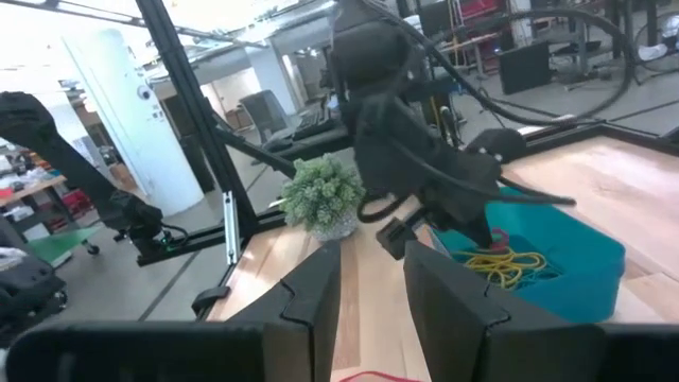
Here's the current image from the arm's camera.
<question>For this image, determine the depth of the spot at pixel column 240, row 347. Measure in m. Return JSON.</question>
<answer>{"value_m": 0.036}</answer>
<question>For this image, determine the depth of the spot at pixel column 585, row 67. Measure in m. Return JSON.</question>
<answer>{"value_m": 3.899}</answer>
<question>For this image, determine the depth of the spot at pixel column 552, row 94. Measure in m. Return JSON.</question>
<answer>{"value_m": 3.884}</answer>
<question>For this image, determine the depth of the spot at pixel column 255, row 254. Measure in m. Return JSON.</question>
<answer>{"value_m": 0.650}</answer>
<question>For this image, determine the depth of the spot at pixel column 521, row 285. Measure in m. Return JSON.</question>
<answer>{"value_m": 0.351}</answer>
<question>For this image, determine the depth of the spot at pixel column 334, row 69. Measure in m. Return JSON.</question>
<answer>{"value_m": 0.318}</answer>
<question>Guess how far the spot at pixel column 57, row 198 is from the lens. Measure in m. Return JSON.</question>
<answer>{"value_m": 3.321}</answer>
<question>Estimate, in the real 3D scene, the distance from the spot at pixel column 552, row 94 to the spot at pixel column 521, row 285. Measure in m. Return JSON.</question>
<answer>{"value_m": 4.335}</answer>
